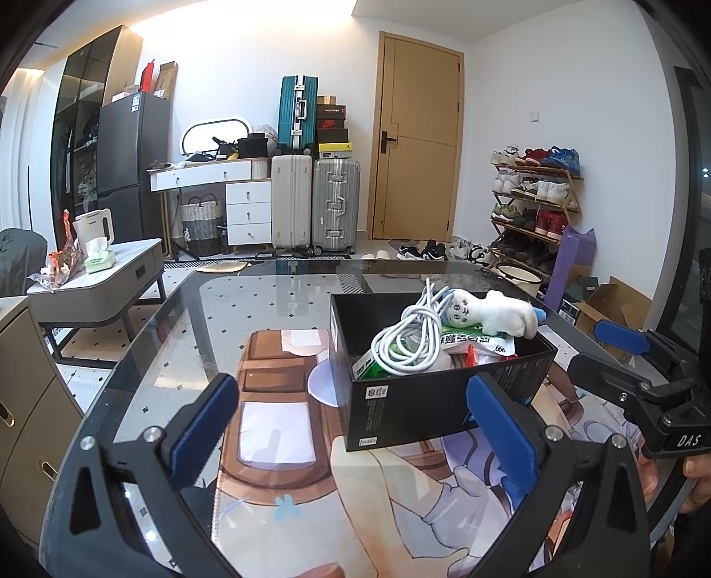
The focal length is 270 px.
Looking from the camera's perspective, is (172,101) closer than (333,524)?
No

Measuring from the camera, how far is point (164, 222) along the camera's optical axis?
73.88 inches

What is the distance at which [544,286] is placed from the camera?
1.417 metres

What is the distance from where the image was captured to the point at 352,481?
0.155m

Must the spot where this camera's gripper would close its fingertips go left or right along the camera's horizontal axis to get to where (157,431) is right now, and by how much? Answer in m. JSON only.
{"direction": "left", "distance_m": 0.058}

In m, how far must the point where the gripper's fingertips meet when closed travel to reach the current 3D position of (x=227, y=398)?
0.062

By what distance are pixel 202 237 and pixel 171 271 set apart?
398 millimetres

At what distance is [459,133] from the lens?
90.39 inches

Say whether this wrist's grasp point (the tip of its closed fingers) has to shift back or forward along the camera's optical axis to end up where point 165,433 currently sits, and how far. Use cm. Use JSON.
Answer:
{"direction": "back", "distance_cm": 7.2}

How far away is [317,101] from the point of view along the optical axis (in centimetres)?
165.1

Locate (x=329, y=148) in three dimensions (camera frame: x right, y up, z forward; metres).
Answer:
(-0.191, 1.112, 1.844)

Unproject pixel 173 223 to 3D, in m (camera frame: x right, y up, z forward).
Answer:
(-1.575, 0.631, 1.950)

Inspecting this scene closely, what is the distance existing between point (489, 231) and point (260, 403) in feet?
7.995

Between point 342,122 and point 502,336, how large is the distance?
2.150 metres

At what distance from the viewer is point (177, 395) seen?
0.686 feet

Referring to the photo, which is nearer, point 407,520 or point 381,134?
point 407,520

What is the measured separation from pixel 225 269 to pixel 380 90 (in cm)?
241.5

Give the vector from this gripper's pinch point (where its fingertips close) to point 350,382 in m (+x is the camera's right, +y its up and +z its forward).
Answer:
(-0.002, -0.014, 0.019)

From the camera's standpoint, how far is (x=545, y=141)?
136.3 cm

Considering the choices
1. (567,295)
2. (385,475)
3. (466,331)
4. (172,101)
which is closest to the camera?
(385,475)

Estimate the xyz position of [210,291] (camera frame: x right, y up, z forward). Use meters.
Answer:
(-0.246, 0.008, 0.422)

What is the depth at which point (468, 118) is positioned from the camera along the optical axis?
7.058 feet

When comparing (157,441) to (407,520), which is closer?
(157,441)

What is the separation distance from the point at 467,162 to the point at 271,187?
6.204 ft

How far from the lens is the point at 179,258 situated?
1.903 meters

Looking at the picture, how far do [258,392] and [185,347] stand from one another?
0.129m

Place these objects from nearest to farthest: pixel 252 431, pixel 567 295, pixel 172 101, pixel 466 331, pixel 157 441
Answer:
pixel 157 441 → pixel 252 431 → pixel 466 331 → pixel 567 295 → pixel 172 101
